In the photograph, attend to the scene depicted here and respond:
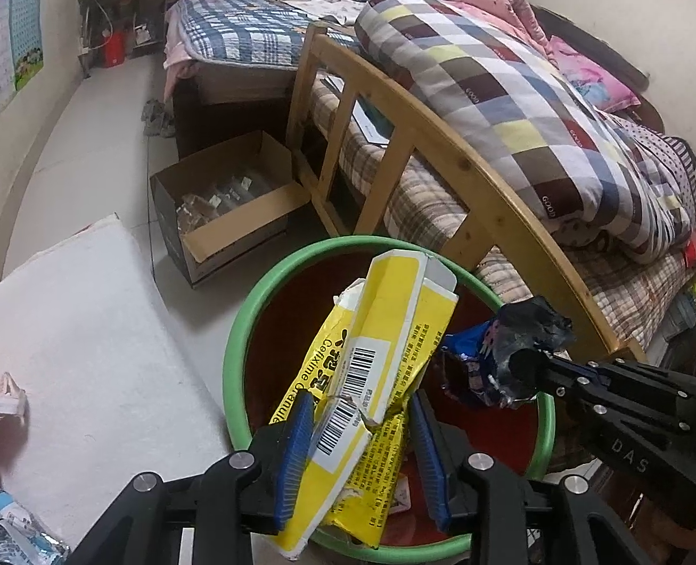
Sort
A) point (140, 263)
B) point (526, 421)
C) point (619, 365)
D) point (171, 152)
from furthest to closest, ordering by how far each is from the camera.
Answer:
point (171, 152) > point (140, 263) > point (526, 421) > point (619, 365)

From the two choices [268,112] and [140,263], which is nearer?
[140,263]

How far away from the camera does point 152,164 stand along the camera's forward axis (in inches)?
36.93

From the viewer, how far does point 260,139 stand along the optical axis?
71.2 centimetres

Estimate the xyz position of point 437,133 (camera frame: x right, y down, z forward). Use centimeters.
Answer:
(9.6, -16.7, 32.7)

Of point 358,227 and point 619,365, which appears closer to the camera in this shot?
point 619,365

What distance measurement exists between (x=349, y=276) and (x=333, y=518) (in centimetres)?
20.5

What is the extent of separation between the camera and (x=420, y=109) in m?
0.343

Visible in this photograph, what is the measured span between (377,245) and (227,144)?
569mm

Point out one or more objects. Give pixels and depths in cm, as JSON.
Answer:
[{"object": "green-rimmed bin", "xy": [233, 333], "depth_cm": 18.9}, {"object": "yellow carton", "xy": [387, 333], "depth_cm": 11.0}]

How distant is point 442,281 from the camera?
0.131 m

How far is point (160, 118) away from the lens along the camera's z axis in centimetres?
100.5

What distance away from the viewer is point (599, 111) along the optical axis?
829mm

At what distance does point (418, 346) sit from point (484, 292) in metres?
0.176

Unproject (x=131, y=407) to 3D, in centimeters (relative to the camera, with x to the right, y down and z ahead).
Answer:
(-14.8, 7.9, 17.4)

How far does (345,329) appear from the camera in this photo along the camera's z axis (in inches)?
5.32

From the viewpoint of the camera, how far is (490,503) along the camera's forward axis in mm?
53

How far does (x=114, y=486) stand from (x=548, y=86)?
2.217ft
